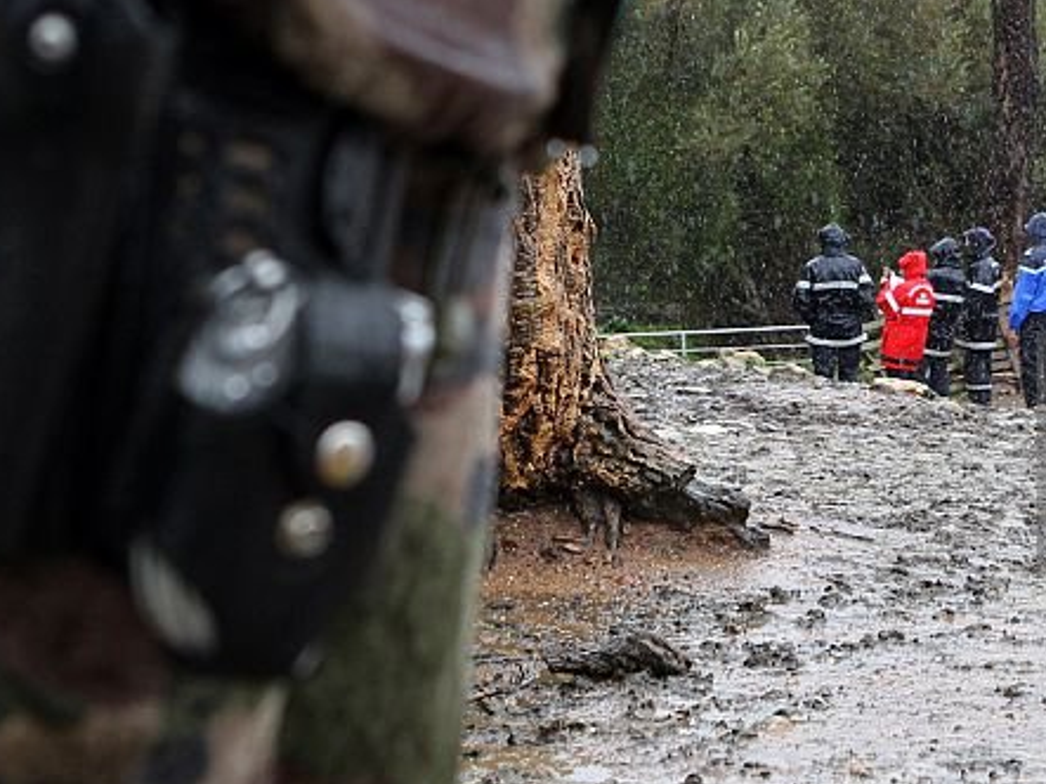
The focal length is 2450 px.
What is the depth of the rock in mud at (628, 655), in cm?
589.1
